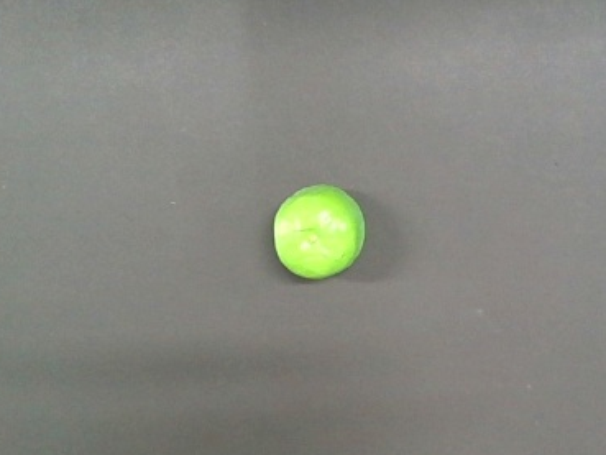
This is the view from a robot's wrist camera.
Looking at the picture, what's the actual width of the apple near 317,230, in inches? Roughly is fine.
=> The apple near 317,230: about 3 in.
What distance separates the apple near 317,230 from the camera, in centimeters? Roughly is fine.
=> I'd say 50 cm.
